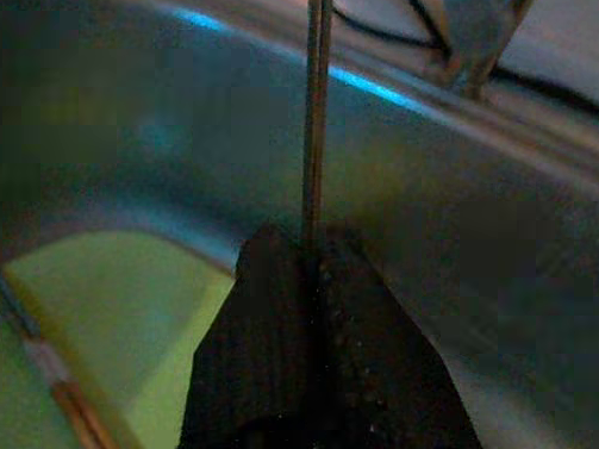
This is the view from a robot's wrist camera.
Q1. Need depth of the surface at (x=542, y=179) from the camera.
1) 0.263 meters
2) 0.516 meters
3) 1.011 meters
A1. 1)

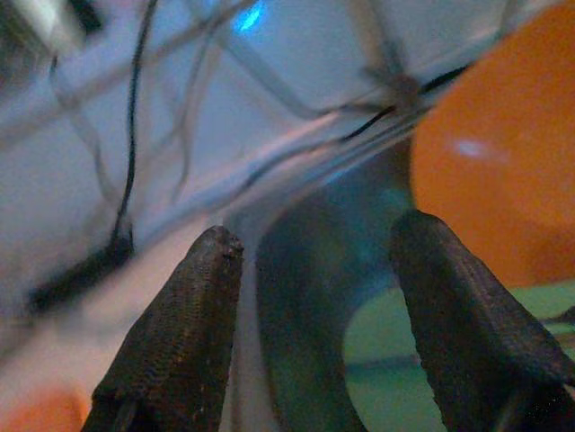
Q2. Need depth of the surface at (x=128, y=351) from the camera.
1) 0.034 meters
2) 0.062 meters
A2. 2)

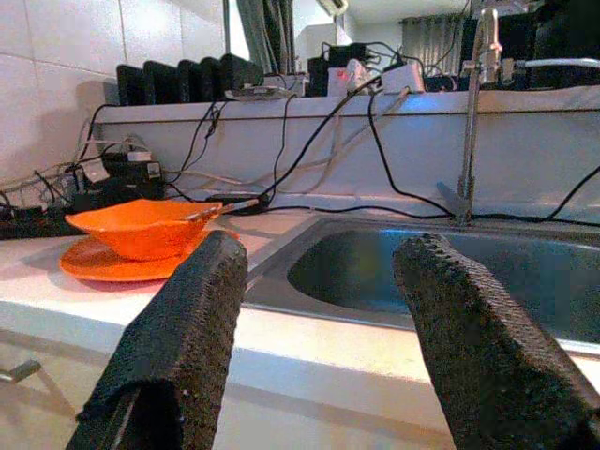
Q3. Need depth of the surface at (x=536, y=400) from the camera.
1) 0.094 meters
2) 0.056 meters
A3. 2)

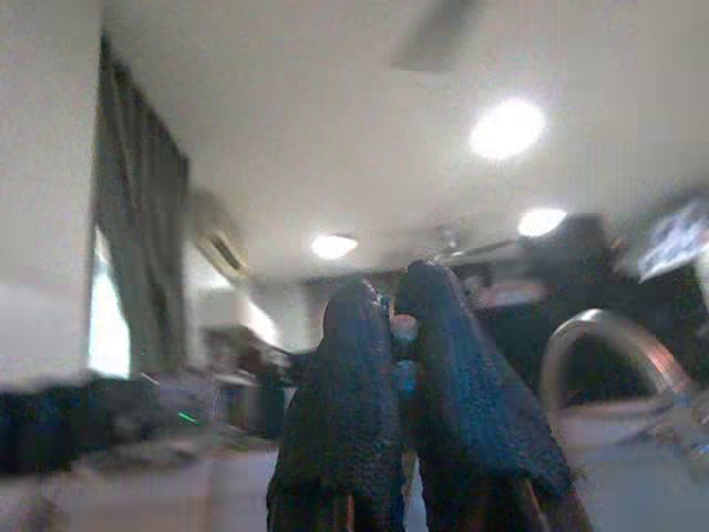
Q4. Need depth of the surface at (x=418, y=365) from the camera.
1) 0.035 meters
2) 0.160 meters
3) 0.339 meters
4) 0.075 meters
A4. 4)

